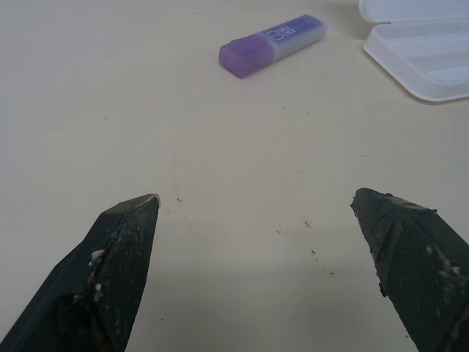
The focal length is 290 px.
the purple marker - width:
26 mm
